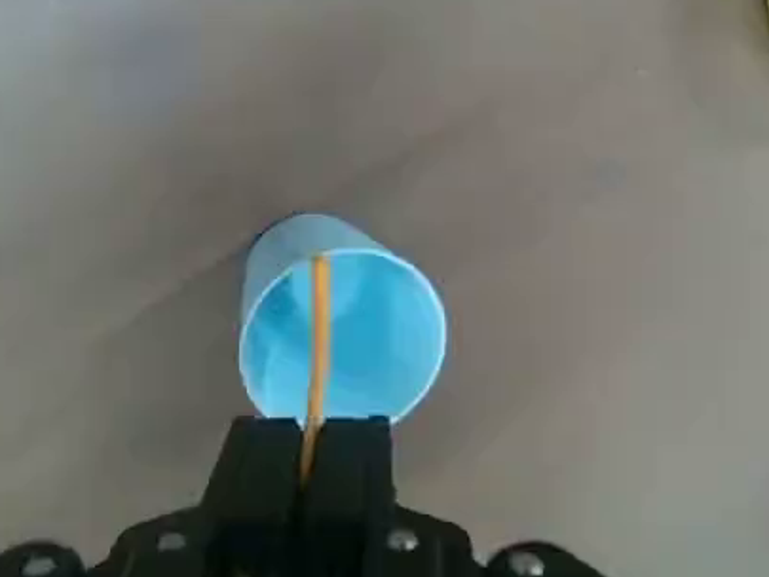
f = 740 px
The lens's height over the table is 31.1 centimetres.
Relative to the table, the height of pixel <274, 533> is 22.4 centimetres.
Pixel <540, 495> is 0.0 centimetres above the table.
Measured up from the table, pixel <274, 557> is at 22.5 centimetres.
